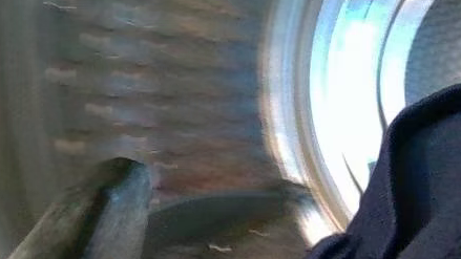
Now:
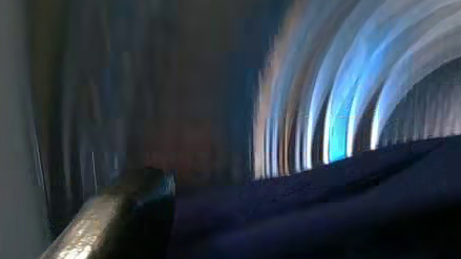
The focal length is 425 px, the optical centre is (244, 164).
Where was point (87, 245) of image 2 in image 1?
on the gripper
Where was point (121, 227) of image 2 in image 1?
on the gripper
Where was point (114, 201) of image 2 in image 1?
on the gripper
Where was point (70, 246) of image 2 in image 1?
on the gripper
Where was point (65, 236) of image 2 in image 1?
on the gripper
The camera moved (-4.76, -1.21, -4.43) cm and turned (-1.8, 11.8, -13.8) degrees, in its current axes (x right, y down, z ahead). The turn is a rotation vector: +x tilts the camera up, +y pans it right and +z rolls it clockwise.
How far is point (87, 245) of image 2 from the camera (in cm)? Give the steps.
Same point in image 1: it moves with the camera, so can't triangulate
Depth by eye ~ 6.2 cm
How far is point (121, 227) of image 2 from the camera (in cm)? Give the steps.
Same point in image 1: it moves with the camera, so can't triangulate
Depth by eye ~ 6.6 cm
